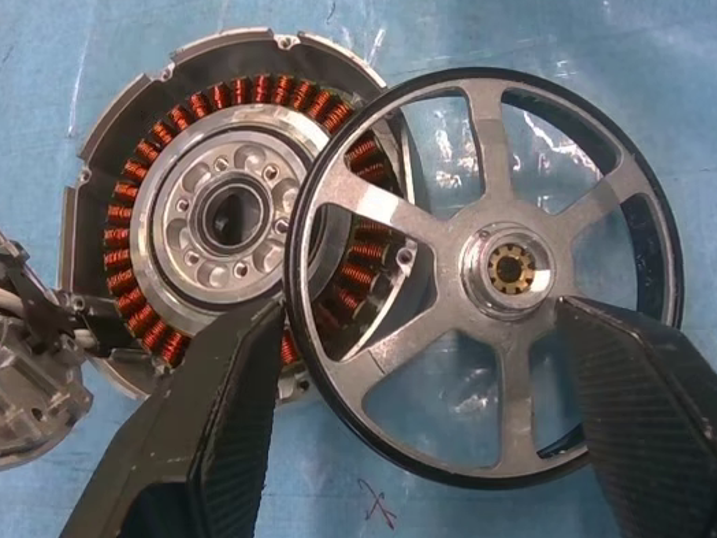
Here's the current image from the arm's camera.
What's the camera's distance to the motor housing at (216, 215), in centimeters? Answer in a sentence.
Relative to the camera, the motor housing at (216, 215) sits at a depth of 13.6 cm.
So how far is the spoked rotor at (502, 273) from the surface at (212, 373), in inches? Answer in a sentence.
The segment joining the spoked rotor at (502, 273) and the surface at (212, 373) has a length of 2.3 in.
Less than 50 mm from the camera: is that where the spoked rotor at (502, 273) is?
no
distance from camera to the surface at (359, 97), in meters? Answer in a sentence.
Relative to the camera, the surface at (359, 97) sits at a depth of 0.133 m.
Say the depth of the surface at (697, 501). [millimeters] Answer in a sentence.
From the lens, the surface at (697, 501) is about 62 mm away.
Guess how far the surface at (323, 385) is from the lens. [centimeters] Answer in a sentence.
In this image, the depth of the surface at (323, 385) is roughly 10.3 cm.
